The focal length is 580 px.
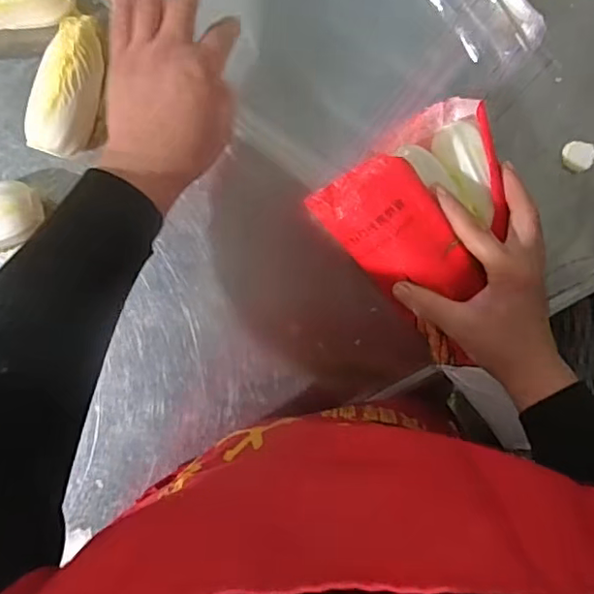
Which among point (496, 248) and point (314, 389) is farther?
point (314, 389)

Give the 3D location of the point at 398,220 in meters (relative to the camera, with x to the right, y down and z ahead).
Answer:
(0.072, -0.054, 0.397)

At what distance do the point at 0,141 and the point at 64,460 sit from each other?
282 millimetres

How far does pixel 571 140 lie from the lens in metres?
0.48

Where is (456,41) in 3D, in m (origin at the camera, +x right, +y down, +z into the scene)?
(0.133, -0.213, 0.462)

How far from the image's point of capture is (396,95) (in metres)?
0.48

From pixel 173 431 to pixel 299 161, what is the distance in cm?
25.6

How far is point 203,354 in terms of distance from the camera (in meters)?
0.51

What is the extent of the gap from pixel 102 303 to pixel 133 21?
184 mm

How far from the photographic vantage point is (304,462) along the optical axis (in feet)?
0.98

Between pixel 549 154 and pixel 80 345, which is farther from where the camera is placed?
pixel 549 154

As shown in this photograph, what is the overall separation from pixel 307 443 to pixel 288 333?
181mm

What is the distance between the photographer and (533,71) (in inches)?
18.32

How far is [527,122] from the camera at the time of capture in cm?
47.3

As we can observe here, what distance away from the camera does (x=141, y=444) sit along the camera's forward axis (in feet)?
1.69

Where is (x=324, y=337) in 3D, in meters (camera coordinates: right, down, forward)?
(0.024, 0.034, 0.494)

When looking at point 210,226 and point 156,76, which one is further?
point 210,226

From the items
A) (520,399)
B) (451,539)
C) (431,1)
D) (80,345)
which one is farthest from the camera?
(431,1)

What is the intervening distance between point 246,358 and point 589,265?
313 millimetres

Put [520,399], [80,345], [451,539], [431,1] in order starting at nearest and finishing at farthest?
[451,539]
[80,345]
[520,399]
[431,1]

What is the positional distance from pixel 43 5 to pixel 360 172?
271mm

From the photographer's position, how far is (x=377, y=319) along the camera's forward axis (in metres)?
0.48

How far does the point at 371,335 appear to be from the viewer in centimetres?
48.6
